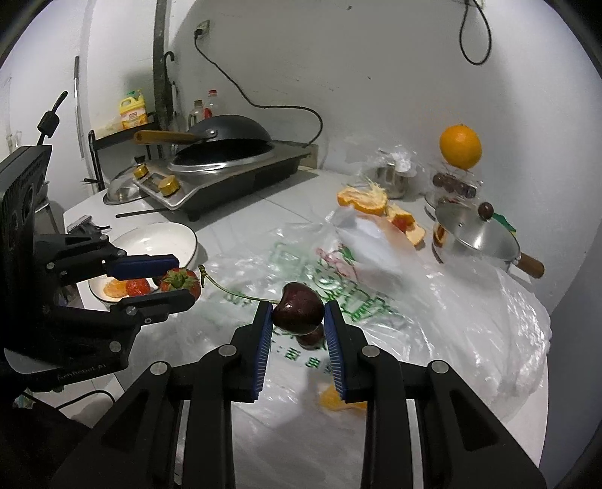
Between the spot at (373, 80) and the spot at (196, 189), how far is it? Measure in centimetres.
Answer:
51.9
Say the depth of the spot at (373, 80). Measure in centimetres.
Answer:
47.5
Next, the distance between the spot at (300, 285) and the spot at (348, 428). Measure in centimetres.
Answer:
13.7
The spot at (300, 285) closer than the spot at (463, 396)? Yes or no?
Answer:
no
